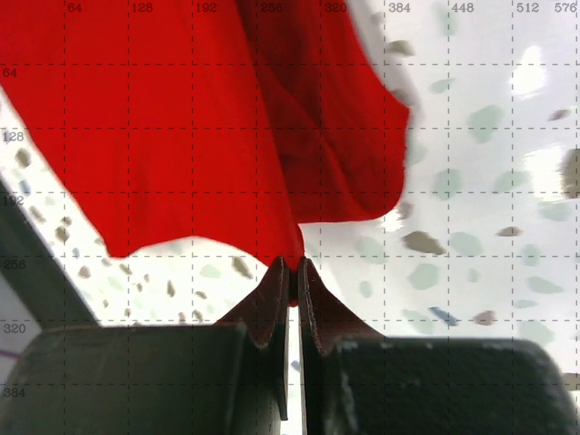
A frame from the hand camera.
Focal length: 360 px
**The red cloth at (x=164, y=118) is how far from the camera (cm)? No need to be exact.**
Approximately 21 cm

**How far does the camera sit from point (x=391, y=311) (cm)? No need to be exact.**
Approximately 21 cm

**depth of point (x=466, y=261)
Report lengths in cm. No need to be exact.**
Approximately 18 cm

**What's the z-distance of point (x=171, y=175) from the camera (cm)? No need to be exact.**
Approximately 22 cm

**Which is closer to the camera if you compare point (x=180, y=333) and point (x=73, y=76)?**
Point (x=180, y=333)

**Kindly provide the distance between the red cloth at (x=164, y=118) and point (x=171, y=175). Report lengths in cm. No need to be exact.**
Approximately 3 cm

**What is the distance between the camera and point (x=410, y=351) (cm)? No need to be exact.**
Approximately 3 cm

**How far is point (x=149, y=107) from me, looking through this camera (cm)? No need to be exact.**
Approximately 21 cm

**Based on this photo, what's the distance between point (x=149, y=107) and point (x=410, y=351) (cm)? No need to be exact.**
Approximately 22 cm

